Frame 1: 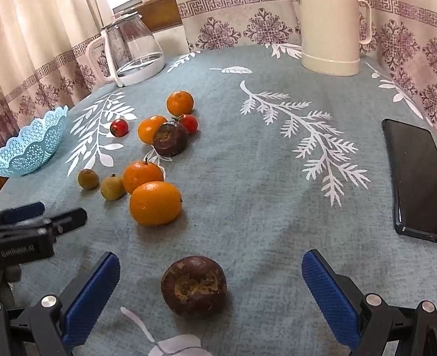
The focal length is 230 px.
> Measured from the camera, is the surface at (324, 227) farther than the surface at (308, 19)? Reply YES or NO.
NO
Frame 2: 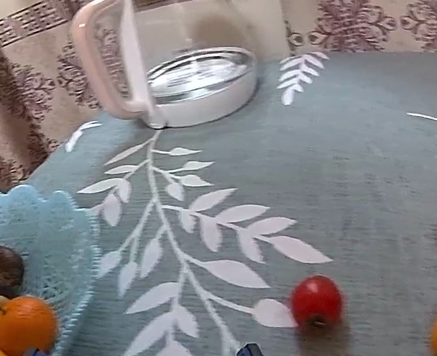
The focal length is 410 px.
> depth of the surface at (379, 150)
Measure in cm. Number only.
32.0
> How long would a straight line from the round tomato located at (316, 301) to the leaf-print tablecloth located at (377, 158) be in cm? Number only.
16.6
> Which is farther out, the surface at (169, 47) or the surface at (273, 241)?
surface at (169, 47)
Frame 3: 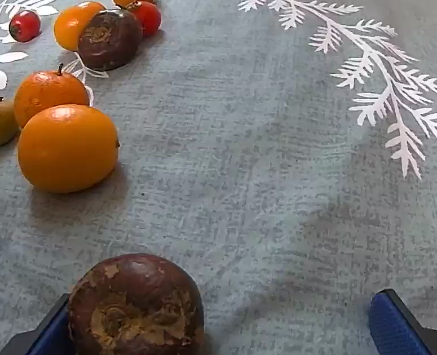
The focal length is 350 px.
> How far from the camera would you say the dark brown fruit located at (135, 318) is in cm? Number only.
8.5
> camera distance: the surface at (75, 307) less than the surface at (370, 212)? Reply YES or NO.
YES
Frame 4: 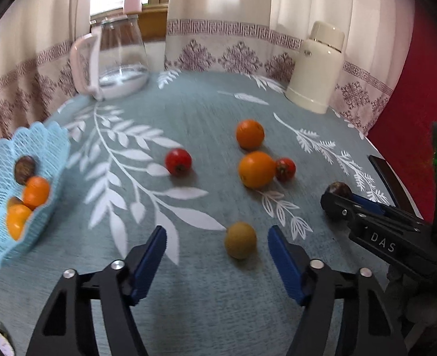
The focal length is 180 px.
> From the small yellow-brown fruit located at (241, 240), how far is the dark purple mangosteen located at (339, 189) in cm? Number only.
12.3
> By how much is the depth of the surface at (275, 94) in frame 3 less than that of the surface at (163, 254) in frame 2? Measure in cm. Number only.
9.7
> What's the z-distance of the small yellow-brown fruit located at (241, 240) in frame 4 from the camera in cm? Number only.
12.8
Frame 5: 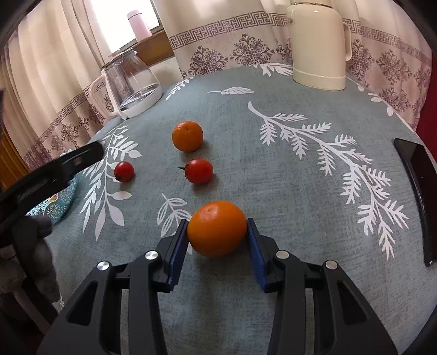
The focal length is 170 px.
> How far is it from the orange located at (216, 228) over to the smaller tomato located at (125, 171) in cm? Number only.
16.8
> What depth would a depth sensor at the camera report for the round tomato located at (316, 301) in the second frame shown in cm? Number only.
19.1
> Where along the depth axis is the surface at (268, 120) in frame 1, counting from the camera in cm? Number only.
26.9
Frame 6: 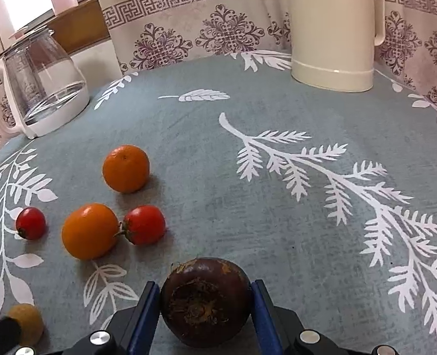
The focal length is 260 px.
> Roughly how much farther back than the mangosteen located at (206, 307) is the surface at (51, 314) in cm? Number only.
3.1
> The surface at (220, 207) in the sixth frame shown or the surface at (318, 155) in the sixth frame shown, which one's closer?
surface at (220, 207) in the sixth frame shown
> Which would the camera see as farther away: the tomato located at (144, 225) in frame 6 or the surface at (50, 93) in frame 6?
surface at (50, 93) in frame 6
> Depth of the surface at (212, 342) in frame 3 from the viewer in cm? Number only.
10.0
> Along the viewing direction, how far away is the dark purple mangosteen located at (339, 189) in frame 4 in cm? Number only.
16.2
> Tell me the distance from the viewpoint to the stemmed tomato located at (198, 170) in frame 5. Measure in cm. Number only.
15.9
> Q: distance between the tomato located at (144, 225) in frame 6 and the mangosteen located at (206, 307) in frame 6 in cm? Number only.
7.5
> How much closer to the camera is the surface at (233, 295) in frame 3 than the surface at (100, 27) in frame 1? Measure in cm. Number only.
50.7
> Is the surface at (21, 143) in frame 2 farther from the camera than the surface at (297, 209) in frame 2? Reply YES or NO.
YES
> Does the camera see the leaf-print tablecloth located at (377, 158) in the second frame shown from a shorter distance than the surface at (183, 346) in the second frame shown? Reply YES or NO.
NO
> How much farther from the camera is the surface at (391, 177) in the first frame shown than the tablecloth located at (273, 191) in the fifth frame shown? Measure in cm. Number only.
3.2
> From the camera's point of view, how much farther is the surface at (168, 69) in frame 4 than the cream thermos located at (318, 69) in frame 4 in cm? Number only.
14.6
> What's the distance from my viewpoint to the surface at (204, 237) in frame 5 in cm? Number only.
9.9
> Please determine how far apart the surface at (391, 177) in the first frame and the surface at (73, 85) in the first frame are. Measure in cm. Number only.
104.6
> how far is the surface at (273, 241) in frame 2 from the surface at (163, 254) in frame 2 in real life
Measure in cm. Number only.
7.5
